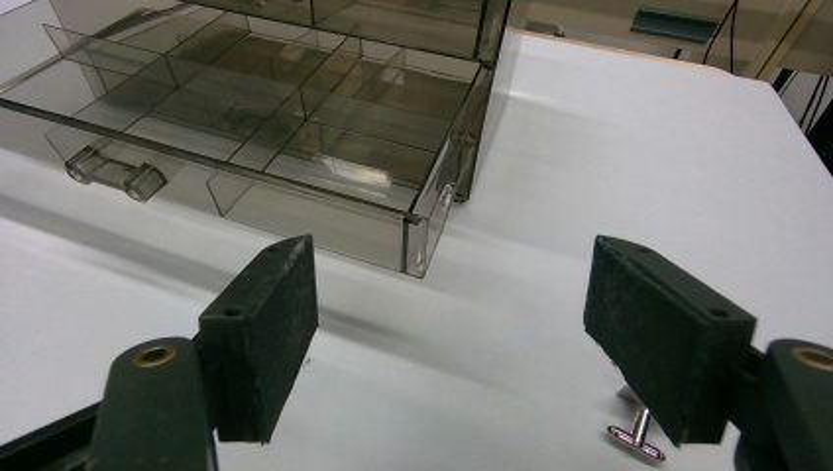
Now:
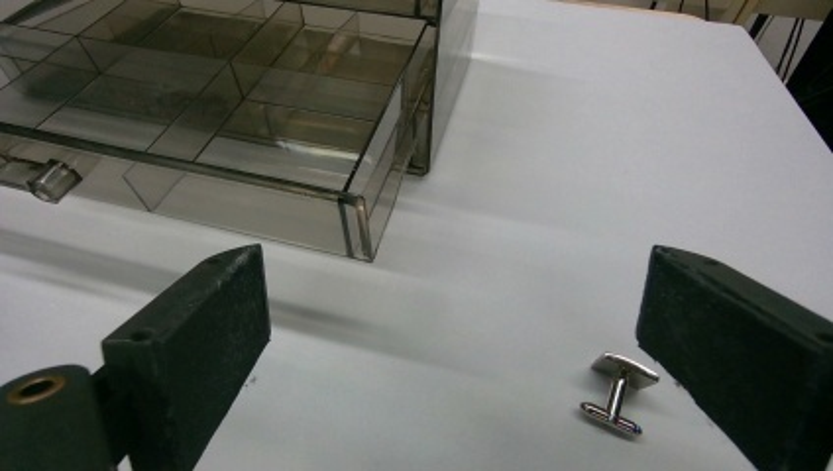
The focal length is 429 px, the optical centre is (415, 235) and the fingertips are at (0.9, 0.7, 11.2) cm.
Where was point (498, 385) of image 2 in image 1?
[529, 403]
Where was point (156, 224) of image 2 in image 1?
[218, 228]
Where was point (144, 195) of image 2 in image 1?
[220, 201]
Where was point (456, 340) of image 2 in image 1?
[492, 358]
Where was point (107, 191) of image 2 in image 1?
[186, 195]
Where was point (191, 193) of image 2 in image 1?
[257, 202]
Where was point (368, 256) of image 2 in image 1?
[420, 273]
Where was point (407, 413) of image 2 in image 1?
[444, 421]
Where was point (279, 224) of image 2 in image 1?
[337, 236]
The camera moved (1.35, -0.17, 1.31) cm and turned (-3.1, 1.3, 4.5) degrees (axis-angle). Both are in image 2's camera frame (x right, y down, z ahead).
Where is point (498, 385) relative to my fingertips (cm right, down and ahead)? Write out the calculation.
In image 1: (529, 403)
Lens distortion: small
With the camera's turn undone = (529, 403) rotated by (3.1, -1.3, -4.5) degrees = (528, 367)
Parallax in x = 528 - 498 = 30 px
Pixels from centre = 528 - 415 = 113 px
Depth = (focal length * move right - pixels from centre * move ahead) / parallax = (429 * 1.35 - 113 * 1.31) / 30 = (579.15 - 148.03) / 30 = 431.12 / 30 = 14.4 cm
Right of the camera = (x - centre x) * depth / focal length = (498 - 415) * 14.4 / 429 = 2.8 cm
Down from the camera = (y - centre y) * depth / focal length = (385 - 235) * 14.4 / 429 = 5.0 cm
Offset = (right, down, depth) - fingertips = (2.8, 5.0, 14.4) - (0.9, 0.7, 11.2) = (1.9, 4.3, 3.2) cm
If I closed now, would that point be between the fingertips? no
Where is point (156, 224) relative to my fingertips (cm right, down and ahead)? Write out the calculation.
In image 1: (218, 228)
Lens distortion: small
With the camera's turn undone = (218, 228) rotated by (3.1, -1.3, -4.5) degrees = (205, 221)
Parallax in x = 205 - 156 = 49 px
Pixels from centre = 205 - 415 = -210 px
Depth = (focal length * move right - pixels from centre * move ahead) / parallax = (429 * 1.35 - (-210) * 1.31) / 49 = (579.15 - (-275.1)) / 49 = 854.25 / 49 = 17.4 cm
Right of the camera = (x - centre x) * depth / focal length = (156 - 415) * 17.4 / 429 = -10.5 cm
Down from the camera = (y - centre y) * depth / focal length = (224 - 235) * 17.4 / 429 = -0.4 cm
Offset = (right, down, depth) - fingertips = (-10.5, -0.4, 17.4) - (0.9, 0.7, 11.2) = (-11.4, -1.1, 6.2) cm
If I closed now, would that point be between the fingertips? no
